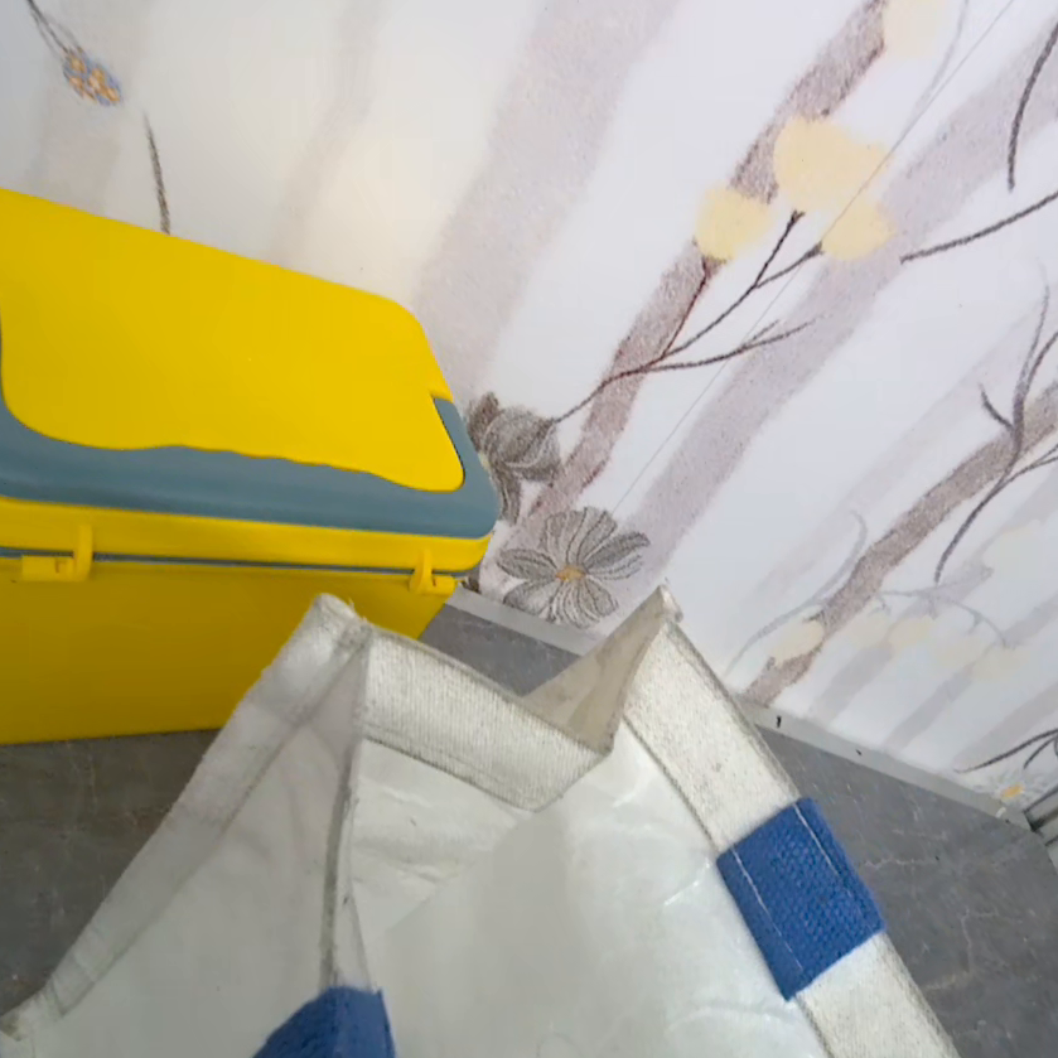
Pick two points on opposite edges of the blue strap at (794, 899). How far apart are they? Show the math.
Physical size ≈ 3.3 cm
Edge pixels: (749, 927), (850, 865)
Apparent size = √((850 - 749)² + (927 - 865)²) = 119 px
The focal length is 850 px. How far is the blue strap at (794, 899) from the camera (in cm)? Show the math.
Distance = focal length × physical size / apparent size = 850 × 3.3 / 119 = 23.6 cm
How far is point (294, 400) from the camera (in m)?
0.338
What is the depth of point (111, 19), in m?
0.368
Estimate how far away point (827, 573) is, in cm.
63.1
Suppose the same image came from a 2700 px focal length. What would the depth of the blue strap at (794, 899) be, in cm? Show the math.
Distance = focal length × physical size / apparent size = 2700 × 3.3 / 119 = 74.9 cm
